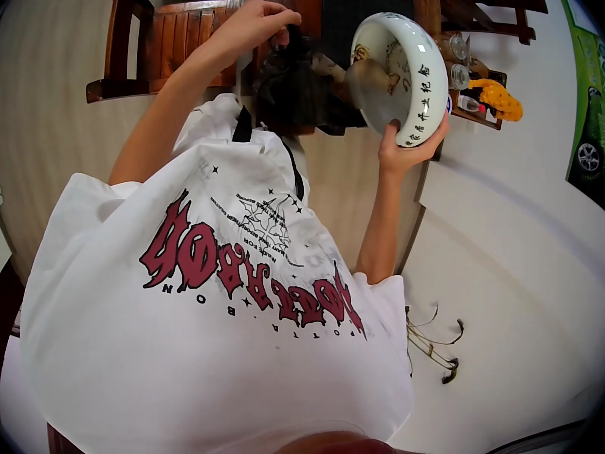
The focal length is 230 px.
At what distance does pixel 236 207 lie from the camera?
0.941 feet

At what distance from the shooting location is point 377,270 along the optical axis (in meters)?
0.43

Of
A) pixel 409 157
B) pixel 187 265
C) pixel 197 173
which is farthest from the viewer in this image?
pixel 409 157

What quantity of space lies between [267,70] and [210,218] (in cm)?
37.2

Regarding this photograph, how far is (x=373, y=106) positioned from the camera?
14.13 inches

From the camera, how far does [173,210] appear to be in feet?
0.64

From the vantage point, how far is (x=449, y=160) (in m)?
1.82

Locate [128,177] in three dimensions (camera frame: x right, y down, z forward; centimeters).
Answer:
(-21.5, -6.0, 22.5)

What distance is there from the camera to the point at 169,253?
0.560 ft

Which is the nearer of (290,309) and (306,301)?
(290,309)

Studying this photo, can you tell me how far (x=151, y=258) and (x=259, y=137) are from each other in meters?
0.31

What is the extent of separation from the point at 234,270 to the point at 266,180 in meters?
0.15

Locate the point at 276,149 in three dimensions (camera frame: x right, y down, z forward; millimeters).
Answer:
(-47, -141, 407)

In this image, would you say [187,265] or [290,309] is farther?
[290,309]

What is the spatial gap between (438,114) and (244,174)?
272mm

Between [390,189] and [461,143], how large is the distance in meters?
1.98

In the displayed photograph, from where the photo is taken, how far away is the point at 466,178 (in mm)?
1604

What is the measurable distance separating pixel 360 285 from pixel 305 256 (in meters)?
0.12

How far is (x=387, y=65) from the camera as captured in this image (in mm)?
335

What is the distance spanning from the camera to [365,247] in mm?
450

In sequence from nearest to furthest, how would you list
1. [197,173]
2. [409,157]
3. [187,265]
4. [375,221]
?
[187,265] < [197,173] < [409,157] < [375,221]

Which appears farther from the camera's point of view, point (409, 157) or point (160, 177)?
point (409, 157)

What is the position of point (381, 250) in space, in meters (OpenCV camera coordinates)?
(0.150, 0.046, 0.424)
